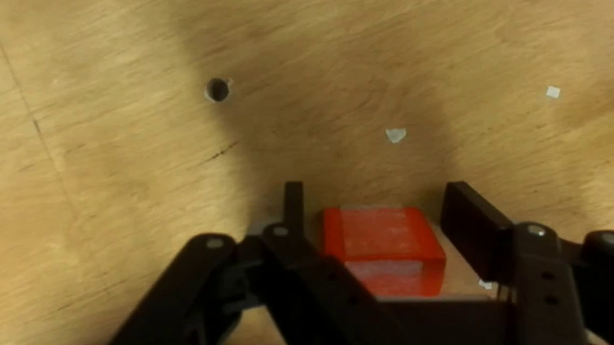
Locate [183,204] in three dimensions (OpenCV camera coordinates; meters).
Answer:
(-0.053, 0.014, 0.171)

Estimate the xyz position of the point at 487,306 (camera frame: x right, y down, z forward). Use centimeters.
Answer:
(4.2, 3.1, 9.1)

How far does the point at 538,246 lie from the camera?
0.354 feet

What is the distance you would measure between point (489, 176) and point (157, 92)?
14.3 centimetres

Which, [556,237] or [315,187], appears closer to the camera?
[556,237]

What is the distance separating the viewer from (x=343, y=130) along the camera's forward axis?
166 millimetres

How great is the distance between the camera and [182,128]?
0.17 meters

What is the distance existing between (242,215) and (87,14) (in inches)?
4.16

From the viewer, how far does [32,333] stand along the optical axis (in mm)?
177

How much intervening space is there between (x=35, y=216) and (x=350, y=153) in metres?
0.14

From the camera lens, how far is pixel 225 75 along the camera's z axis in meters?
0.17

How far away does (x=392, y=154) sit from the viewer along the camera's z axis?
0.17 m

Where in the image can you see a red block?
(378, 235)

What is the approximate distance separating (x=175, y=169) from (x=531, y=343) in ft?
0.47

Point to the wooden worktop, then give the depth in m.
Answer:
[118, 106], 0.170 m

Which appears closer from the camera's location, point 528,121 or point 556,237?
point 556,237

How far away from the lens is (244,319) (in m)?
0.17

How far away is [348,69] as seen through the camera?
16.5cm
